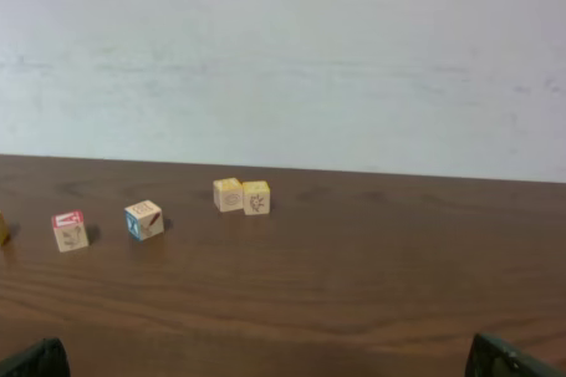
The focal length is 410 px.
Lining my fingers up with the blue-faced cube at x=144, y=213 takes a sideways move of 12.2 centimeters left.
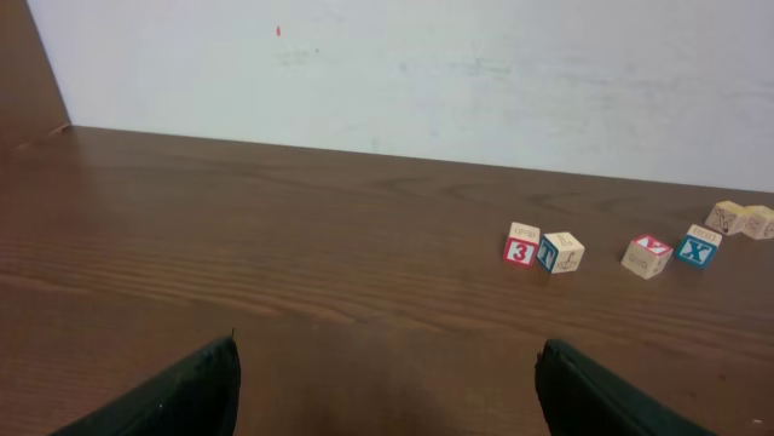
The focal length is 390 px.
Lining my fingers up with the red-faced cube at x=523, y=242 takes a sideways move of 13.2 centimeters right.
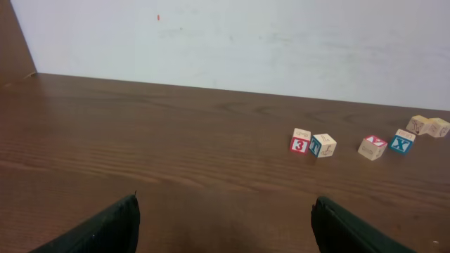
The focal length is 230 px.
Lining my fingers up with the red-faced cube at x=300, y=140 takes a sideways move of 12.7 centimeters right.
